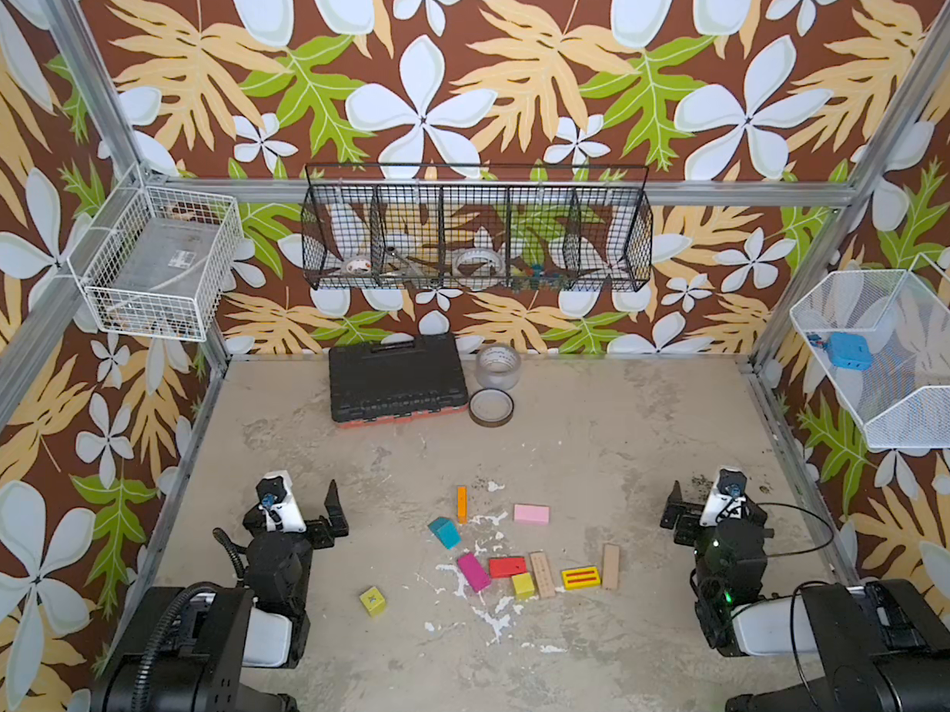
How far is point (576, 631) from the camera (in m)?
0.869
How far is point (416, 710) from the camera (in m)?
0.801
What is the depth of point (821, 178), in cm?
94.8
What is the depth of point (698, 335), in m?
1.229
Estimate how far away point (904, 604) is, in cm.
49.3
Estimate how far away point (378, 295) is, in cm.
115.0
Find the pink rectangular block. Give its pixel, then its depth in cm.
(525, 514), 97.7 cm
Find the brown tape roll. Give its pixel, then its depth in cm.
(493, 407), 114.5 cm
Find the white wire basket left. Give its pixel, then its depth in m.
(157, 261), 0.872 m
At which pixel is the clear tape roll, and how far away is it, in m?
(498, 364), 1.214 m
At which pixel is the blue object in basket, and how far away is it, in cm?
(851, 350), 87.1 cm
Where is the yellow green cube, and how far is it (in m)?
(372, 600), 0.869 m
